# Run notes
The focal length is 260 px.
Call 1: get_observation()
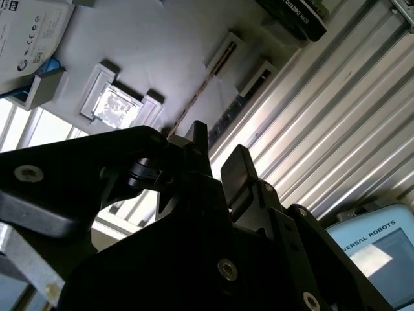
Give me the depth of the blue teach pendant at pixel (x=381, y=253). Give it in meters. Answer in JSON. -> {"result_m": 0.310}
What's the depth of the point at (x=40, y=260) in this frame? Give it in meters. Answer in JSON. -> {"result_m": 0.059}
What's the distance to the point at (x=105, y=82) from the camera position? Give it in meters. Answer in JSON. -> {"result_m": 0.226}
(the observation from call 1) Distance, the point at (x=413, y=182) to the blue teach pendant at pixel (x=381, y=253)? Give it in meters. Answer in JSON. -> {"result_m": 0.094}
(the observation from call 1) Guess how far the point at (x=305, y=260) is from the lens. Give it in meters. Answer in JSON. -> {"result_m": 0.078}
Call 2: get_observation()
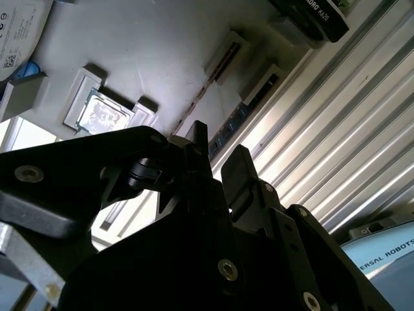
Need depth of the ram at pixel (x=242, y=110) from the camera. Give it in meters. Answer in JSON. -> {"result_m": 0.208}
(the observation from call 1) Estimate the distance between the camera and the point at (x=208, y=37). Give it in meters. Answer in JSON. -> {"result_m": 0.219}
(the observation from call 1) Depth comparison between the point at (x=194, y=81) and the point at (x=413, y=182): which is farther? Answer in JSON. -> {"result": "point at (x=413, y=182)"}
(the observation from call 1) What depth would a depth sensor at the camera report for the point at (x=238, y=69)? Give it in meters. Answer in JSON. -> {"result_m": 0.232}
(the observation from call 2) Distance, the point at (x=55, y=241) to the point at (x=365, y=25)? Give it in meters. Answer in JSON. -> {"result_m": 0.240}
